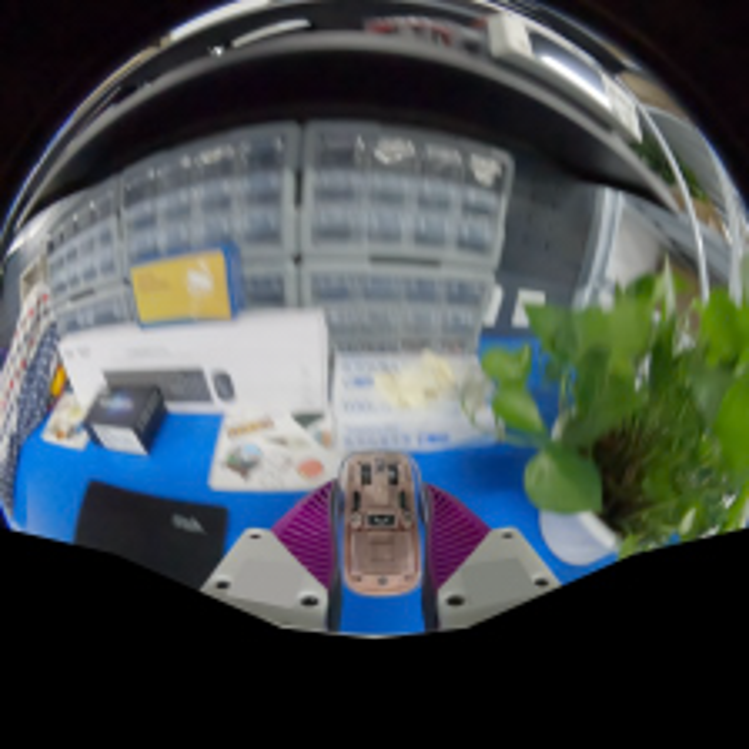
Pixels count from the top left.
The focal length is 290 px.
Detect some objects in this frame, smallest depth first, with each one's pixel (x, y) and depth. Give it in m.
1. yellow and blue box: [202, 285], 0.285 m
2. sticker sheet: [255, 453], 0.340 m

